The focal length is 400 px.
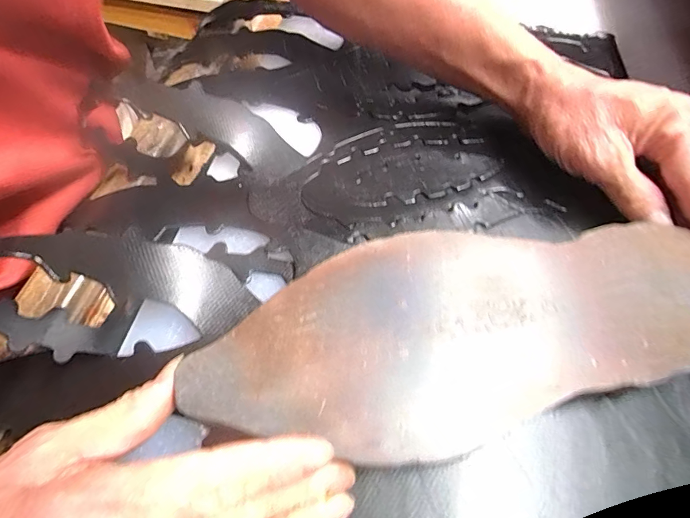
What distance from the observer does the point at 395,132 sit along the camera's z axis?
307 millimetres

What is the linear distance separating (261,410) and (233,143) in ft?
0.579

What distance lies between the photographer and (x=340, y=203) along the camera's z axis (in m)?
0.268

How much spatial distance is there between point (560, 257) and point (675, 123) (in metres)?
0.102

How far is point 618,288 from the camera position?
22.0 cm

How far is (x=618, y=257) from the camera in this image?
233 millimetres

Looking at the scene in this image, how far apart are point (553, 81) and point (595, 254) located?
11.3 cm

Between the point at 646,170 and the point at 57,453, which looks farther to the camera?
the point at 646,170

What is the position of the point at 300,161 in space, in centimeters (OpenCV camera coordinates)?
(-3.2, -6.9, 28.5)

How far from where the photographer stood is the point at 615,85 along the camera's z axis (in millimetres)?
247

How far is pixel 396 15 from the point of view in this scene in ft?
0.910

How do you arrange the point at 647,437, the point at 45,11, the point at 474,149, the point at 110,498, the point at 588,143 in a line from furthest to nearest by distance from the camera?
1. the point at 474,149
2. the point at 588,143
3. the point at 647,437
4. the point at 45,11
5. the point at 110,498

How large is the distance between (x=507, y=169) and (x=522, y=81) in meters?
0.057

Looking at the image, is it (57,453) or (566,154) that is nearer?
(57,453)

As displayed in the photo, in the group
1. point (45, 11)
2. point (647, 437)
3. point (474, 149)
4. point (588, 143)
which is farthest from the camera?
point (474, 149)

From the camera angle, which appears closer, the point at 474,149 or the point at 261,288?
the point at 261,288

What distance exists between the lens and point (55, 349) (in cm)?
18.4

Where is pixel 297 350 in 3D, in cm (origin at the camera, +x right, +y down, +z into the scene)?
(-2.2, 4.3, 18.8)

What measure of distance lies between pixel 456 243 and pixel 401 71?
19.1 cm

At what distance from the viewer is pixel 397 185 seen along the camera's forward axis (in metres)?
0.278

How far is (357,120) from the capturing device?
31.2 cm

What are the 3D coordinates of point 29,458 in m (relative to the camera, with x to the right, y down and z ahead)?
(-0.117, 0.074, 0.145)
